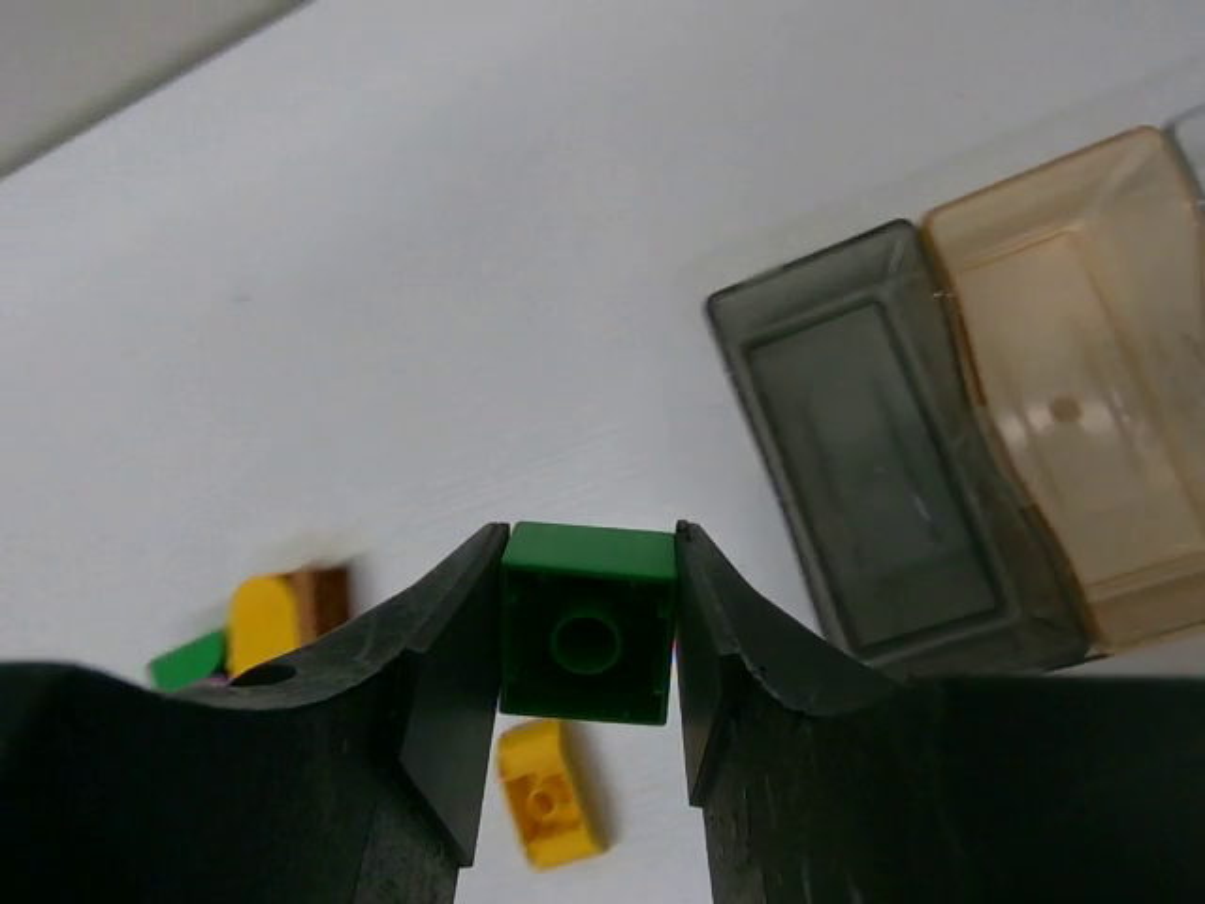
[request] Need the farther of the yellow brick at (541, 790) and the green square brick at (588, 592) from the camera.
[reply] The yellow brick
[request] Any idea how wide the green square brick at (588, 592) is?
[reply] 2.9cm
